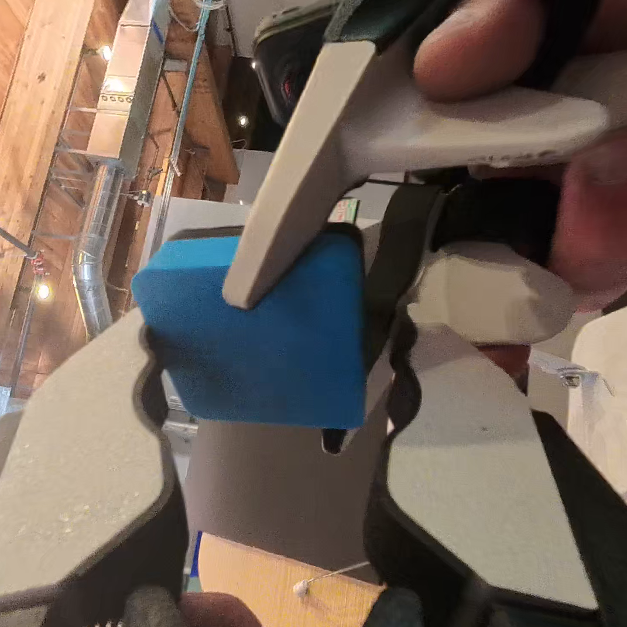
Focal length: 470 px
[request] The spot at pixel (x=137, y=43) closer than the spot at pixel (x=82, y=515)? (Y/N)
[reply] N
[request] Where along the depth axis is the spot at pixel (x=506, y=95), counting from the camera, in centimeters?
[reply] 10.5
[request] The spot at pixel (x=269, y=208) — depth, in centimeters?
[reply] 9.1
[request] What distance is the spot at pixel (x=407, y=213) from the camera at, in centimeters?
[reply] 16.0
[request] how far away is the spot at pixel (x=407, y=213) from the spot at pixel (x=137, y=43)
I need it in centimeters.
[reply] 426.8
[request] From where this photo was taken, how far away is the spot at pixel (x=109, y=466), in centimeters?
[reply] 7.3
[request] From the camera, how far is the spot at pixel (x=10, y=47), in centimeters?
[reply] 329.3
